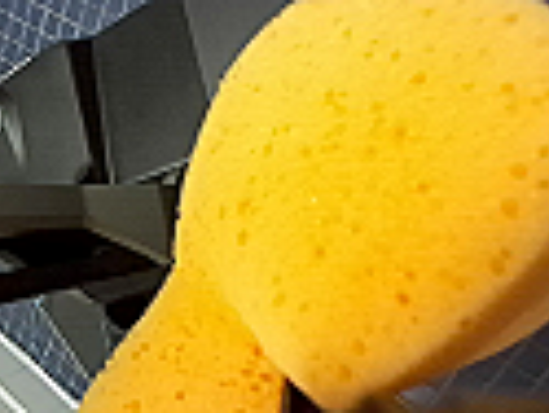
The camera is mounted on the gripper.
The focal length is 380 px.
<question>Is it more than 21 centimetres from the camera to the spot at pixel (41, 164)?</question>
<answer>Yes.</answer>
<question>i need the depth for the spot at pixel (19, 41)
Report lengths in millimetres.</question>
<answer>It's 880 millimetres away.</answer>
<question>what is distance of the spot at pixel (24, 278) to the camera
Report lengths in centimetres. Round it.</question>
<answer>Around 30 centimetres.</answer>
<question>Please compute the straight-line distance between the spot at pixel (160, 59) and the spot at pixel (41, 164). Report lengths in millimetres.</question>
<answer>227 millimetres</answer>
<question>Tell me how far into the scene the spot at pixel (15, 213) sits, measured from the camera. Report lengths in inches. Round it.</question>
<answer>About 12 inches from the camera.</answer>
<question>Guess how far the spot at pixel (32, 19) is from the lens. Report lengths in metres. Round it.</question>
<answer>I'd estimate 0.86 metres.</answer>
